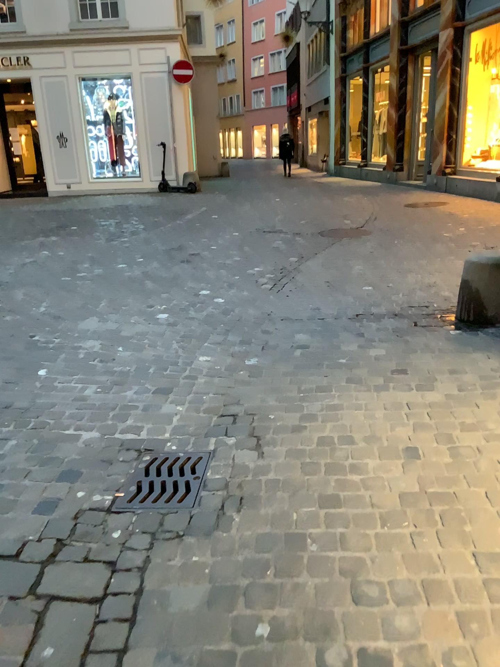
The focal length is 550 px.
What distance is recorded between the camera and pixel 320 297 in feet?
14.7

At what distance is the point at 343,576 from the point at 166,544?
592 millimetres

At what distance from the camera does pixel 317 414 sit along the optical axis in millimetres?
2602

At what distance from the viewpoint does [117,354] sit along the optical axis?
11.4ft

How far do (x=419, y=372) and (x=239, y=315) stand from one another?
1610 mm

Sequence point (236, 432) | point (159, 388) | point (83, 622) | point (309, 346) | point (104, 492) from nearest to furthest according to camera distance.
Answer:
point (83, 622) < point (104, 492) < point (236, 432) < point (159, 388) < point (309, 346)

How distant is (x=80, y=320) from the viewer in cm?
416

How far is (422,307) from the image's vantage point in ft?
13.1

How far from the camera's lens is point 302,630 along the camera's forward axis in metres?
1.47

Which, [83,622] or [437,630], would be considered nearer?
[437,630]

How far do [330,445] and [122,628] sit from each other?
1.11m

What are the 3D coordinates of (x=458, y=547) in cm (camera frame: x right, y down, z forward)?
(64, 68, 169)

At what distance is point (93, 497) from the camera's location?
211cm

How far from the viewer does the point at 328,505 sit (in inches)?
76.6

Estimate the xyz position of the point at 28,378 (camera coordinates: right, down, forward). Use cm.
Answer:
(-126, 30, 316)

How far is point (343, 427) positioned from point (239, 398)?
2.00 feet

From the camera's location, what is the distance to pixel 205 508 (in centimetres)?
201

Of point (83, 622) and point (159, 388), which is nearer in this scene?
point (83, 622)

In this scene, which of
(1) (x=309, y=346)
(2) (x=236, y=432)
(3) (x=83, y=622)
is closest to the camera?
(3) (x=83, y=622)

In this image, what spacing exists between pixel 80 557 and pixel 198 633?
0.52 meters

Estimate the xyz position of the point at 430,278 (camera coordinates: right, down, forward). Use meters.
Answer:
(1.55, -0.41, 4.74)

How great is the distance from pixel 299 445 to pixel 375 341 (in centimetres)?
128
